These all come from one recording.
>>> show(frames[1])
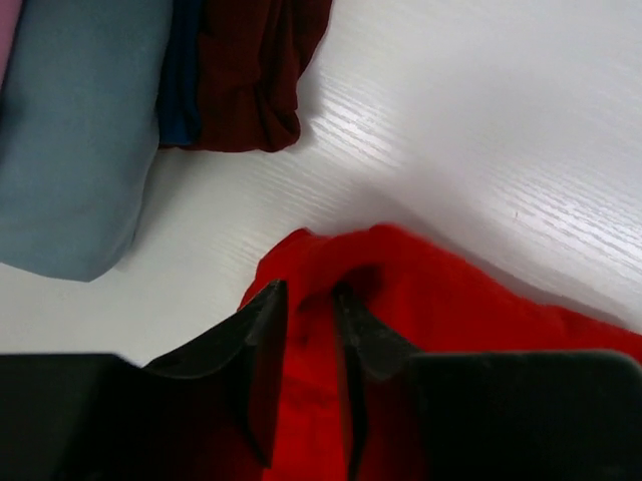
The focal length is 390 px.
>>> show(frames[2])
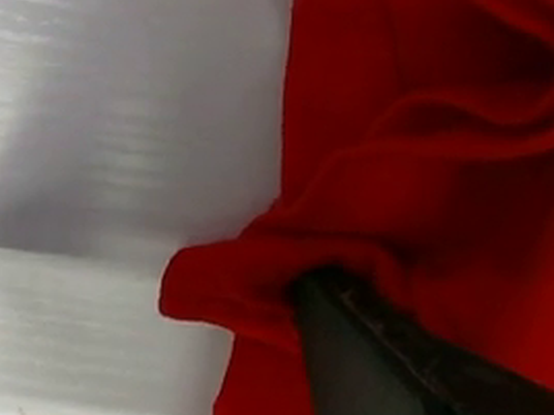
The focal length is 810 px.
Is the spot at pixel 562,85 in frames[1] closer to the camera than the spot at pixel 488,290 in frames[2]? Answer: no
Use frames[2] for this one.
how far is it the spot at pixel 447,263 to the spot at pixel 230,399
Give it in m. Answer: approx. 0.050 m
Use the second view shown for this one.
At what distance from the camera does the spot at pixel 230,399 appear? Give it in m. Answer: approx. 0.157 m
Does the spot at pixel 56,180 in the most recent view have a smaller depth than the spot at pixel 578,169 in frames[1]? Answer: yes
